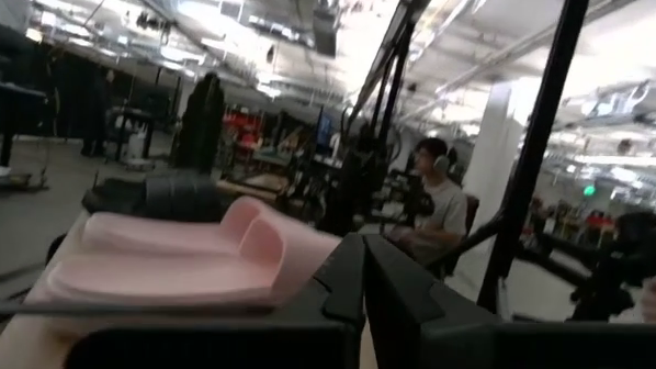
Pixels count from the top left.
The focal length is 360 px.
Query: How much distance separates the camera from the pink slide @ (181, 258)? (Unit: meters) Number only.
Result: 0.284
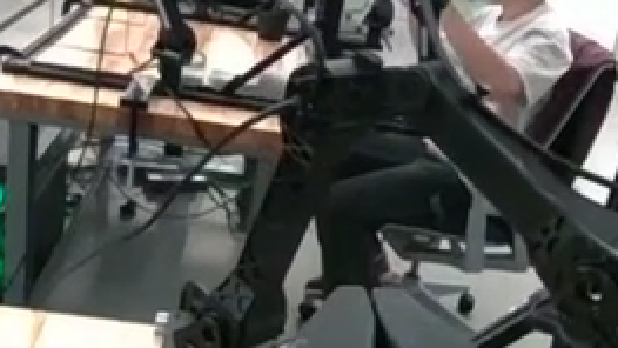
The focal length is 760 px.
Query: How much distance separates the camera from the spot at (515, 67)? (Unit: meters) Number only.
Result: 2.048
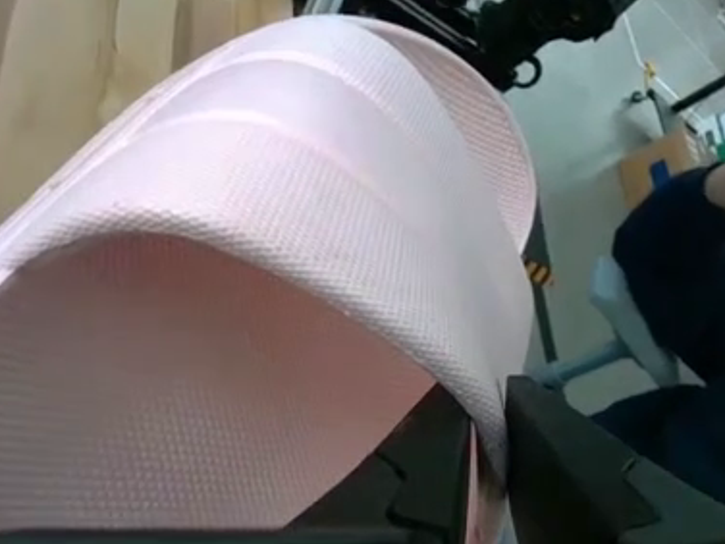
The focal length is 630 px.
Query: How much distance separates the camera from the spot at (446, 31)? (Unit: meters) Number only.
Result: 0.657
